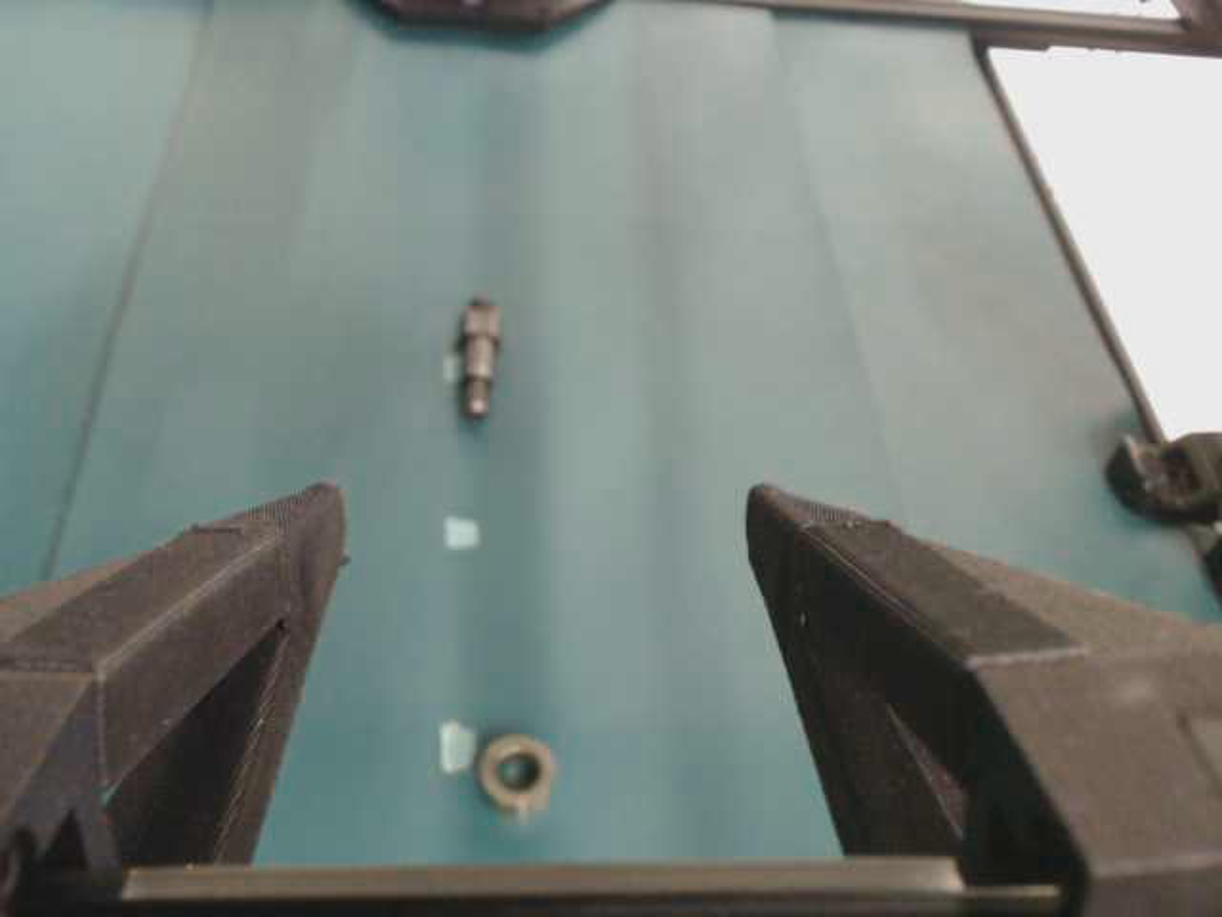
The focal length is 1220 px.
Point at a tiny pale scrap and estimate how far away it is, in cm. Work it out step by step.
Pixel: (455, 746)
Opposite edges: (457, 721), (457, 774)
Apparent span = 774 − 721 = 53 px
Physical span ≈ 1.8 cm
Depth = focal length × physical span ÷ apparent span = 1220 × 1.8 ÷ 53 = 41.4 cm
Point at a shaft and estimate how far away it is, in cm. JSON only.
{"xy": [476, 358], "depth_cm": 49.8}
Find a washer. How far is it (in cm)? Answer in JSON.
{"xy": [514, 772], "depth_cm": 39.4}
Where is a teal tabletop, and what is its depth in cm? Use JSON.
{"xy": [764, 287], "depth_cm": 56.3}
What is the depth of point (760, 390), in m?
0.521
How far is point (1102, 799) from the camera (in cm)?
7.7
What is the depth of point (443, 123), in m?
0.619
